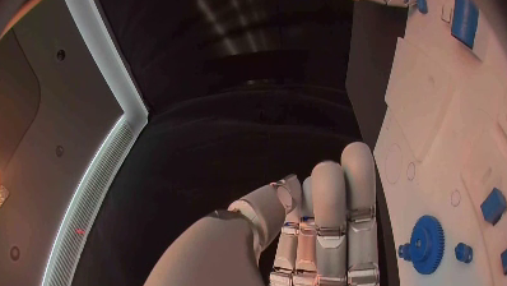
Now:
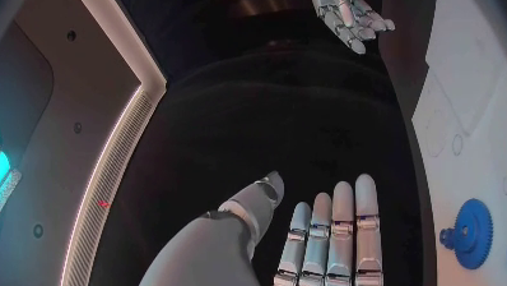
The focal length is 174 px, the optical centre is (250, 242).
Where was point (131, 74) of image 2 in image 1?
[115, 102]
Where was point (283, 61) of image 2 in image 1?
[259, 100]
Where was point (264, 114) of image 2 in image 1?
[240, 150]
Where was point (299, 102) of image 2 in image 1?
[273, 139]
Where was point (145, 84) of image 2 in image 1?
[128, 114]
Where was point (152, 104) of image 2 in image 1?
[133, 134]
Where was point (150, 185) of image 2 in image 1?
[129, 216]
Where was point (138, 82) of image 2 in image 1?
[121, 111]
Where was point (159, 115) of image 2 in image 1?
[140, 146]
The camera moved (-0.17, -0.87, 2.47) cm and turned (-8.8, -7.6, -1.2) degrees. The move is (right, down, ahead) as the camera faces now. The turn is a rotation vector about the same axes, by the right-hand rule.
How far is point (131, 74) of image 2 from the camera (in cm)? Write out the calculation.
In image 1: (115, 102)
Lens distortion: too large to triangulate
Depth by eye ≈ 103.4 cm
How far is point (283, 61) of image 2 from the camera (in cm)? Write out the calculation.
In image 1: (259, 100)
Lens distortion: too large to triangulate
Depth by eye ≈ 72.3 cm
